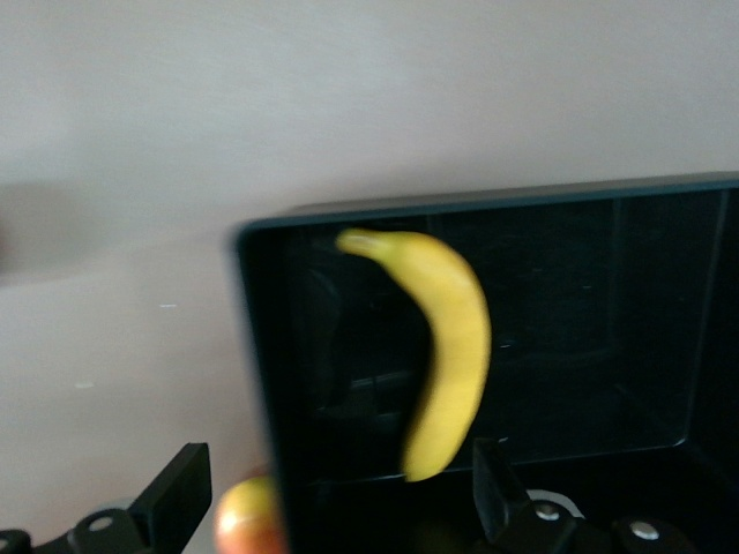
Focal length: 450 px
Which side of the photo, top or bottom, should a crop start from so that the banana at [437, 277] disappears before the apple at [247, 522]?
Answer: Top
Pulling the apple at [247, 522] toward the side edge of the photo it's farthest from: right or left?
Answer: Right
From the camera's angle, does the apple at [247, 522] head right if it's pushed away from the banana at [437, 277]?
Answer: No
